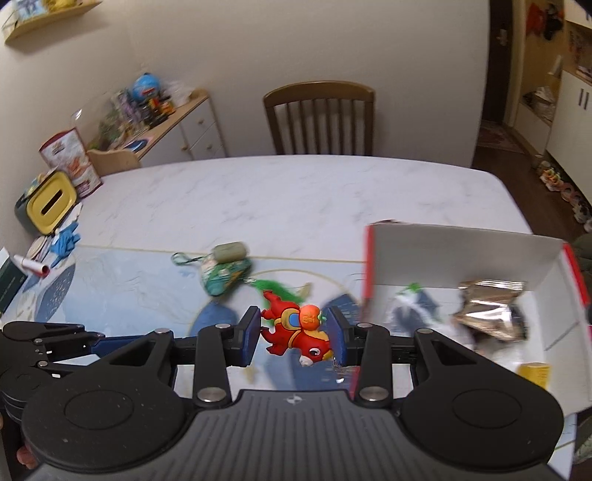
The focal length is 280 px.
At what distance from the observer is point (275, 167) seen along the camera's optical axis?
59.0cm

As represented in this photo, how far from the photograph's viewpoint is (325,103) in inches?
40.10

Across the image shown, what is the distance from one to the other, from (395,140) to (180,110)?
0.974 meters

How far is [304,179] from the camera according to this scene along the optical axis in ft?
1.774

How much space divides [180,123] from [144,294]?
0.797 meters

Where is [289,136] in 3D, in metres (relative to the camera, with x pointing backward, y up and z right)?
(-1.145, 0.485, -0.020)

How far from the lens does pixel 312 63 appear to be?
37.93 inches

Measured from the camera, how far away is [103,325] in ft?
1.200

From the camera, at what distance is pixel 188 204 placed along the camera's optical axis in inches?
21.55

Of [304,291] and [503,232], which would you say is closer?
[503,232]

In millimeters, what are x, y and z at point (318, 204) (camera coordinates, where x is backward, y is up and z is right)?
(-483, 75, 44)

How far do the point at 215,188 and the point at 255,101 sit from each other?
0.774 meters

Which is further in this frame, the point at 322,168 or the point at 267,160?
the point at 267,160

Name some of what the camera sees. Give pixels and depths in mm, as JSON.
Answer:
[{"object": "table", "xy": [296, 192], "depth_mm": 515}, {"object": "small stone", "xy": [229, 252], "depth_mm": 367}, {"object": "chair", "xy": [318, 118], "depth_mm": 1079}, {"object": "open box", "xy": [462, 252], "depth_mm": 282}, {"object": "crumpled silver foil packet", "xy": [488, 310], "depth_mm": 243}, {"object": "tasselled pouch", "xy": [221, 278], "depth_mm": 358}]

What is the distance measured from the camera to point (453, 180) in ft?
1.584

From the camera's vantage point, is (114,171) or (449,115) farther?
(449,115)

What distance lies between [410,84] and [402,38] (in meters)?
0.214

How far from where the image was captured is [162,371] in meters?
0.066
